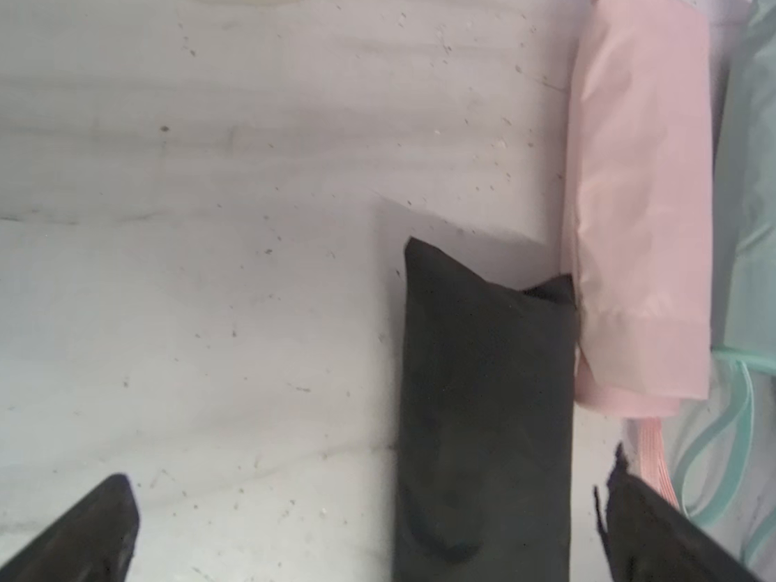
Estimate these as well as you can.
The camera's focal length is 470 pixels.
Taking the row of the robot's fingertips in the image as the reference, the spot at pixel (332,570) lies below it.
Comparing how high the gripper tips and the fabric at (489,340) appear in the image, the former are lower.
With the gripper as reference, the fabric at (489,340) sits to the right.
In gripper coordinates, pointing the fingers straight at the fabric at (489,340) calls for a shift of 41mm right and 22mm down.
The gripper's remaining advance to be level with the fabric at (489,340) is 76mm.
